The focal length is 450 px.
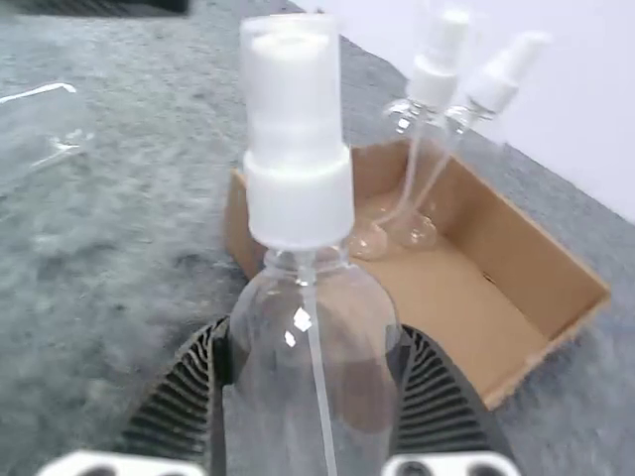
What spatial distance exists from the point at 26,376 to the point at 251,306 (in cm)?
13.4

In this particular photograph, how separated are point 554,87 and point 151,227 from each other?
1.228 feet

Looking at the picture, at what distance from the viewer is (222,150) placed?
0.32 metres

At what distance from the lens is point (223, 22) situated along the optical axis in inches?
18.43

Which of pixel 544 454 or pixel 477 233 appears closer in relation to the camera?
pixel 544 454

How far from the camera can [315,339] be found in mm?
107

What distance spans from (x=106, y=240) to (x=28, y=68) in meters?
0.18

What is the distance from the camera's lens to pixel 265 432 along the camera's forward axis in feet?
0.38

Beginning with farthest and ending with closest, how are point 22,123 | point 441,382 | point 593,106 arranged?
1. point 593,106
2. point 22,123
3. point 441,382

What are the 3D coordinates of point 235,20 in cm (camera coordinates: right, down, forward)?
(-9.7, -23.2, 47.8)

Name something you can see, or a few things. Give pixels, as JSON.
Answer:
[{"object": "clear bottle", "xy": [313, 348]}]

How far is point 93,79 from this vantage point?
0.34 m

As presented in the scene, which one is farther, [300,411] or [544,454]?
[544,454]

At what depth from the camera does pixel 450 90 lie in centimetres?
21.6

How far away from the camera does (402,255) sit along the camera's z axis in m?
0.30

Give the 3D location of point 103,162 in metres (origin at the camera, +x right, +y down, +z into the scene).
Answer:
(-0.140, -0.048, 0.282)

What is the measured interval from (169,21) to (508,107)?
1.126 ft

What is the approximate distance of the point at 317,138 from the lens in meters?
0.09
